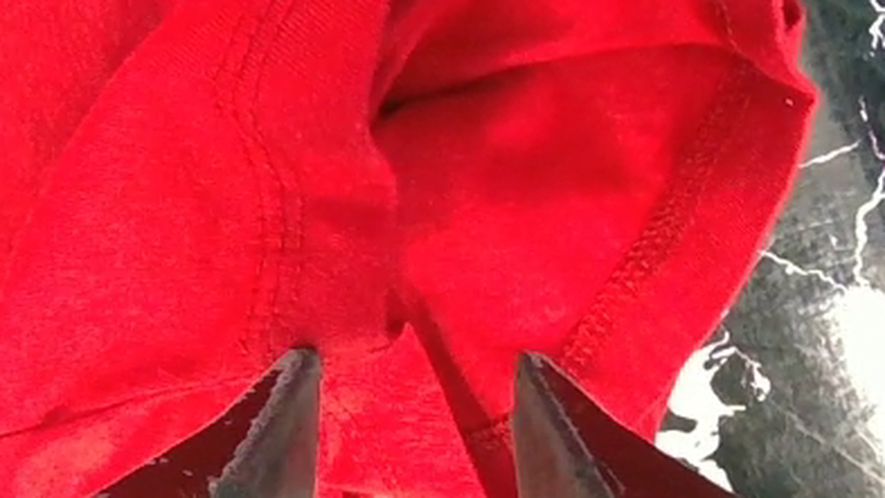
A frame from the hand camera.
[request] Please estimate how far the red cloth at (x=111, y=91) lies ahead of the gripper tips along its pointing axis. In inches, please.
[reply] Roughly 1.6 inches ahead of the tips.
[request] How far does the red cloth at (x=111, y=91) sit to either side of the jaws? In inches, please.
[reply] Just about 2.1 inches to the left.
